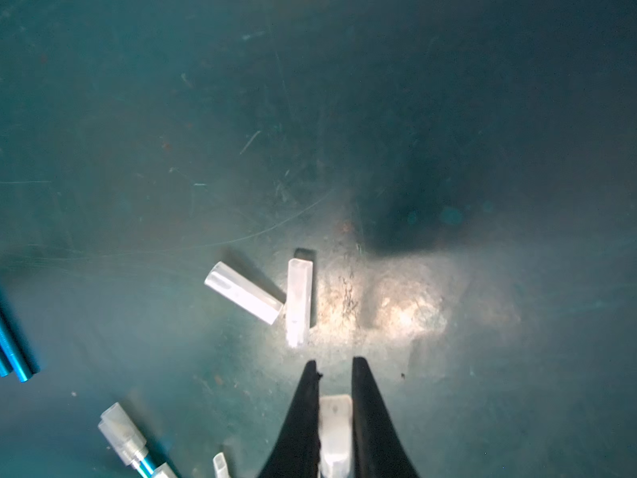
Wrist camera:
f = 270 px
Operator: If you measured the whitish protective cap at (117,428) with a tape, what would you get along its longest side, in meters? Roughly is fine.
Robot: 0.05 m
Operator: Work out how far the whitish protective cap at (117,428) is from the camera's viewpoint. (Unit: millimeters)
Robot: 212 mm
